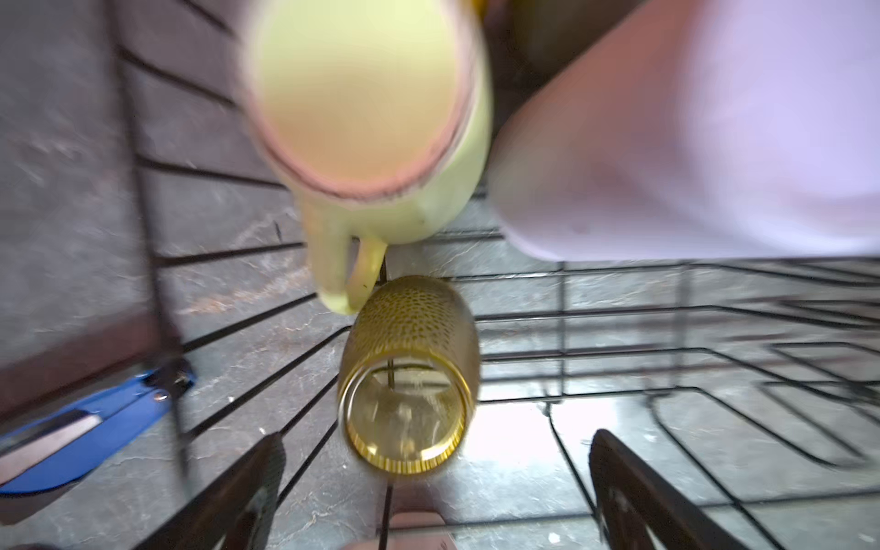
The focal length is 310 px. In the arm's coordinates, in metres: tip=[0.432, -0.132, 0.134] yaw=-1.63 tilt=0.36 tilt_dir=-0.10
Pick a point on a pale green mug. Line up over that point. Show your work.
Pale green mug: at (380, 119)
Going straight down, the gripper lands at: (430, 332)
Offset right in the image ≈ -0.013 m
Offset up in the image ≈ 0.087 m
Image right, in the arm's axes = (cos(yaw), sin(yaw)) = (cos(-1.63), sin(-1.63)) = (-0.059, -0.998)
Image up, in the arm's axes = (-sin(yaw), cos(yaw)) = (0.998, -0.059)
Move = offset right * image right + offset up * image up = -0.013 * (-0.059, -0.998) + 0.087 * (0.998, -0.059) = (0.088, 0.008) m
Target = tip + move = (0.432, -0.132) + (0.088, 0.008) = (0.520, -0.124) m
Distance to move = sqrt(0.088^2 + 0.008^2) = 0.088 m
Lined up to begin with (within 0.02 m)? 0.088 >= 0.02, so no
